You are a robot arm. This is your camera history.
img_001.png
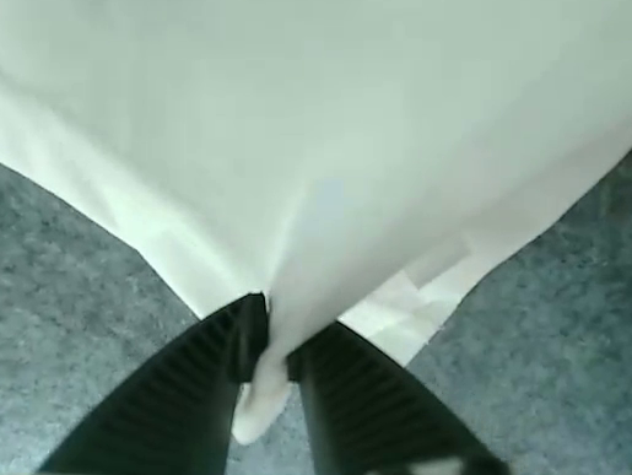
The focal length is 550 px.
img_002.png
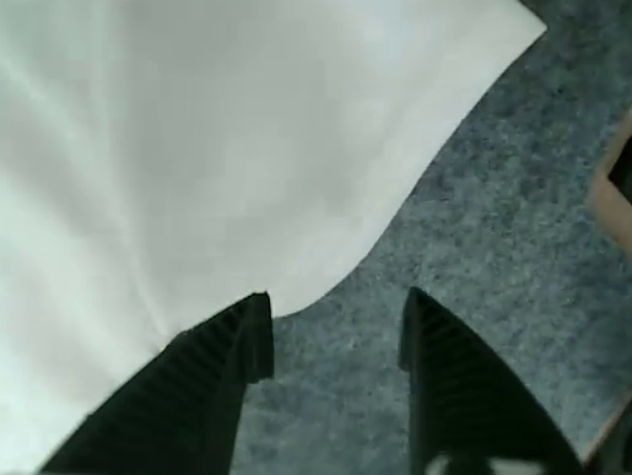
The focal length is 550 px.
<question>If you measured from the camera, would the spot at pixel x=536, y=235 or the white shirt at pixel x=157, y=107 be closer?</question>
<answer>The white shirt at pixel x=157, y=107 is closer.</answer>
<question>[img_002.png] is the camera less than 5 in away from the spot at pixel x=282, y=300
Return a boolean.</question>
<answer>False</answer>
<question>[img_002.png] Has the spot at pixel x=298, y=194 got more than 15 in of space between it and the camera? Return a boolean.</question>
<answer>False</answer>
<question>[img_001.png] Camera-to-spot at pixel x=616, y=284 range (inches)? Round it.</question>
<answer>It's roughly 7 in from the lens.</answer>
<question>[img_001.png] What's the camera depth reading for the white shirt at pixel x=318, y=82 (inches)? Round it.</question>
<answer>I'd estimate 6 in.</answer>
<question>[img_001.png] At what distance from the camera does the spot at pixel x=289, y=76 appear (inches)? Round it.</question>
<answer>Maybe 6 in.</answer>
